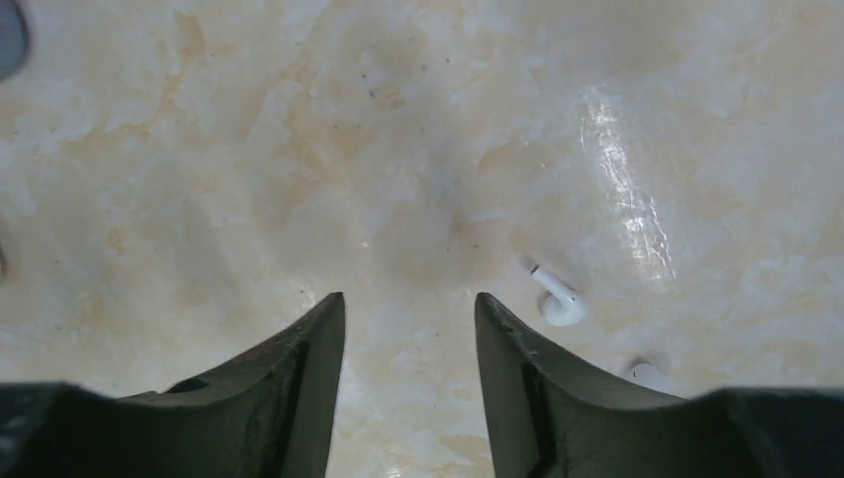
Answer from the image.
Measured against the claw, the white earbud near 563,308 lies right.
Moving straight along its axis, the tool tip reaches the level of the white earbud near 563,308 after 23mm.
